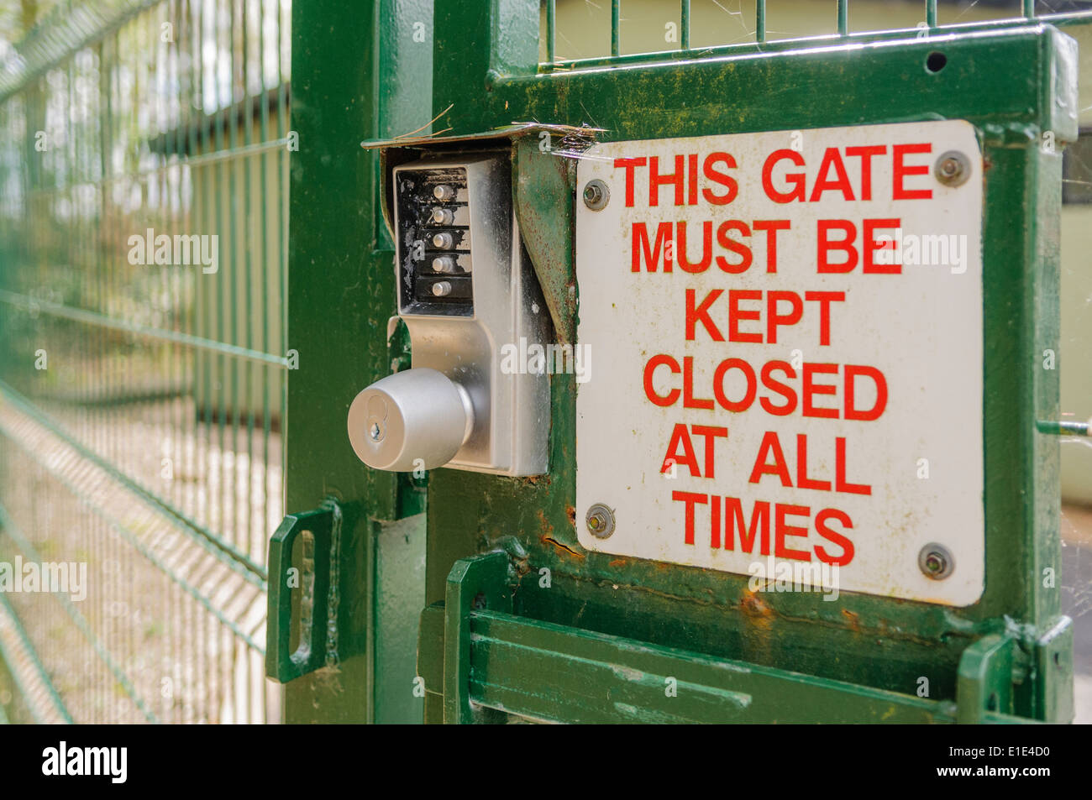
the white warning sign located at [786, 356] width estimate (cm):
24.4
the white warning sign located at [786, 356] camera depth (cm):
84.6
